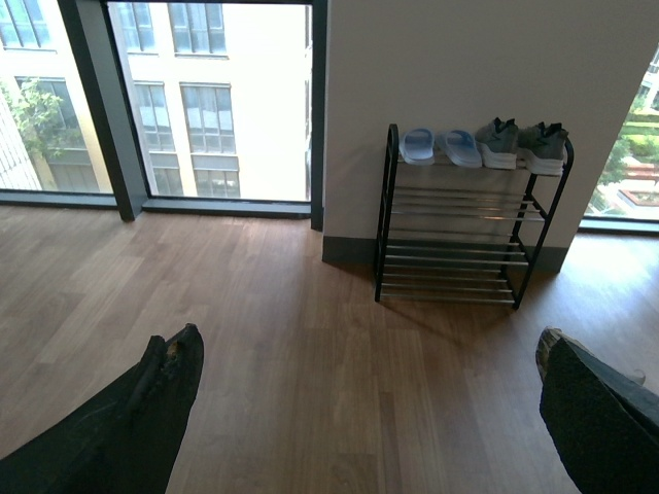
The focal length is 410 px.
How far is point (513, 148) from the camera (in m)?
1.14
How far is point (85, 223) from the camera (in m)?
1.79
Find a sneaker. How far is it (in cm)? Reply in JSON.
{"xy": [497, 138], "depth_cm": 113.1}
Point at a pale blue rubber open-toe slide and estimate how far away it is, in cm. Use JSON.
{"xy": [456, 143], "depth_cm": 118.5}
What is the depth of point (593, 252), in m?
1.58
